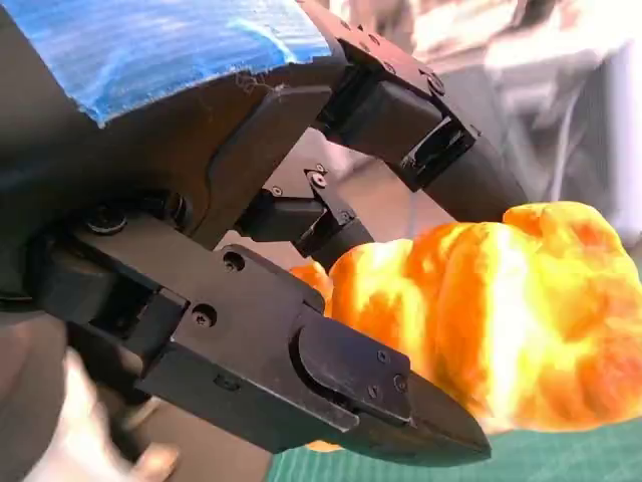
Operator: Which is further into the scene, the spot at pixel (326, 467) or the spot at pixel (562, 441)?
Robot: The spot at pixel (326, 467).
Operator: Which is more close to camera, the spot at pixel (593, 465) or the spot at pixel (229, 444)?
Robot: The spot at pixel (593, 465).
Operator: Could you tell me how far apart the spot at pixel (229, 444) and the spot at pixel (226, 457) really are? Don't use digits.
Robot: One centimetre.
